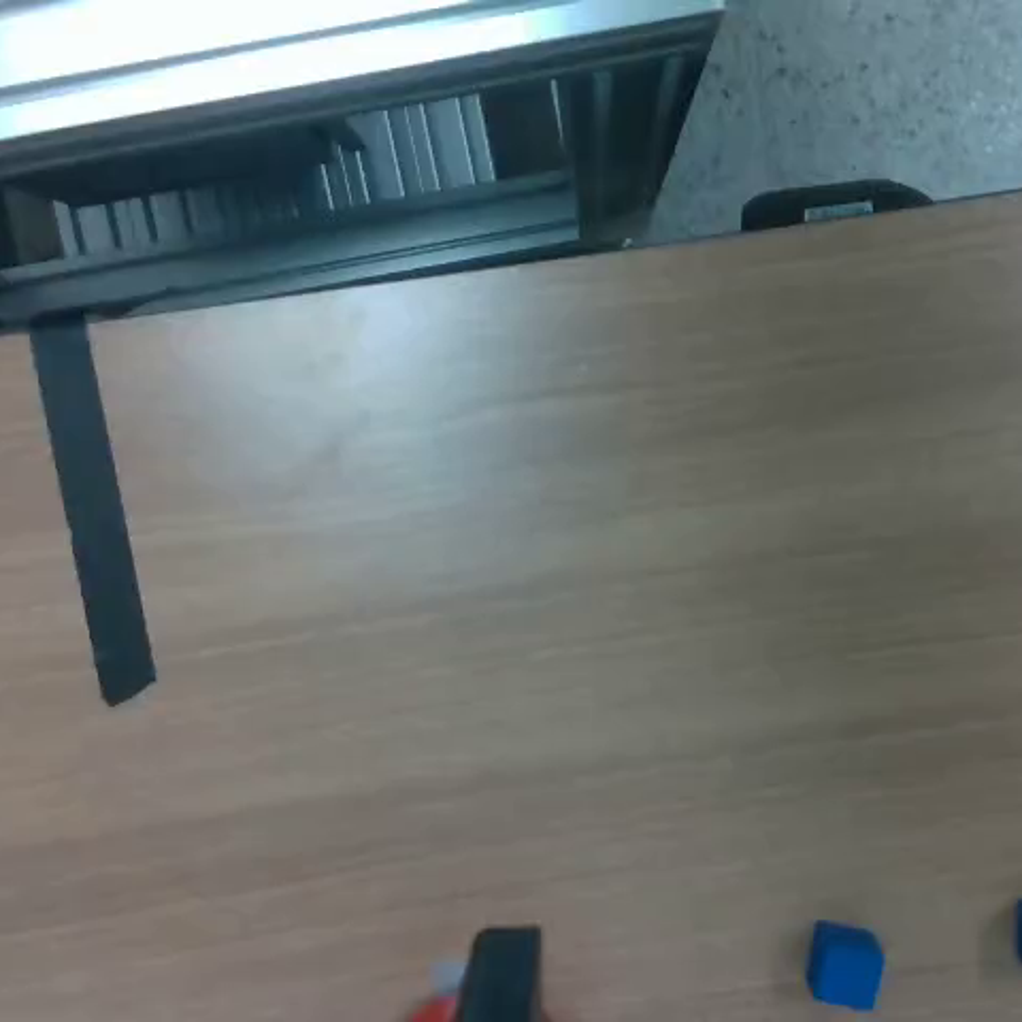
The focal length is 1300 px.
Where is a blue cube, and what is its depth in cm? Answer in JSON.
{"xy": [844, 978], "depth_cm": 54.6}
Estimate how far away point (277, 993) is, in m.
0.565
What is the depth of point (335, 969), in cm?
56.5
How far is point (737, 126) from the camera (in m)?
1.234
